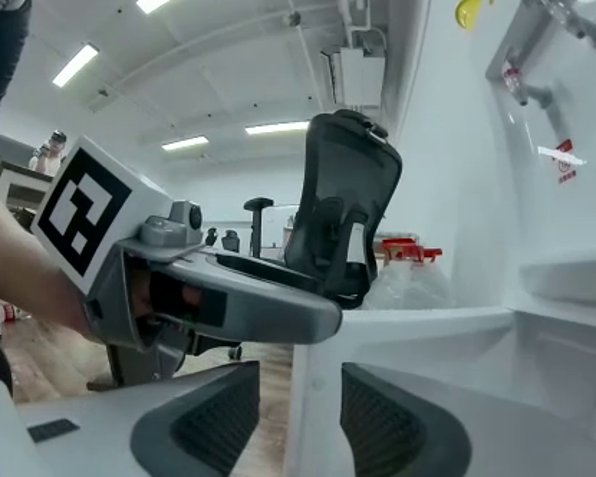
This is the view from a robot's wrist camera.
[request] Please identify which of the spot at pixel x=296, y=157 and the spot at pixel x=315, y=237 is nearest the camera.
[reply] the spot at pixel x=315, y=237
[request] Please identify which of the spot at pixel x=196, y=63 and the spot at pixel x=412, y=265 is nearest the camera.
[reply] the spot at pixel x=412, y=265
[request] Please identify which of the spot at pixel x=427, y=164 and the spot at pixel x=196, y=292 is nearest the camera.
[reply] the spot at pixel x=196, y=292
[request] Please tell me the depth of the spot at pixel x=293, y=150 as seen from the camera. Measure in m.
[reply] 4.70 m
